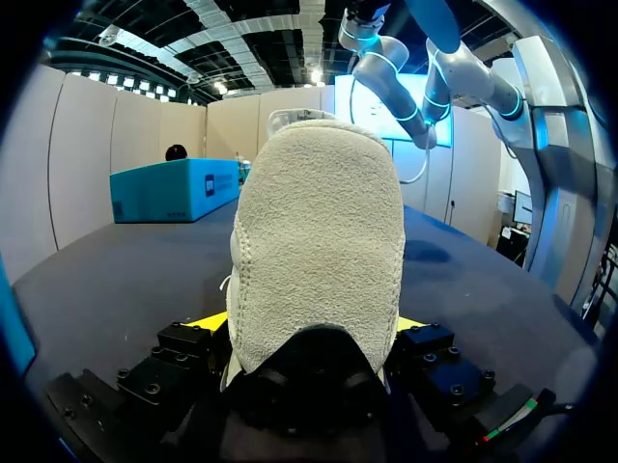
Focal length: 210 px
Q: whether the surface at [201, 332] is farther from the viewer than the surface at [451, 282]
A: no
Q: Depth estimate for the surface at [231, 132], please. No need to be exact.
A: 2.3 m
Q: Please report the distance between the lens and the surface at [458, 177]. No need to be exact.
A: 1.9 m
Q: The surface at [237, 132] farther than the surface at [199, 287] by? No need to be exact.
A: 2.1 m
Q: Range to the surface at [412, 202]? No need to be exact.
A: 2.1 m
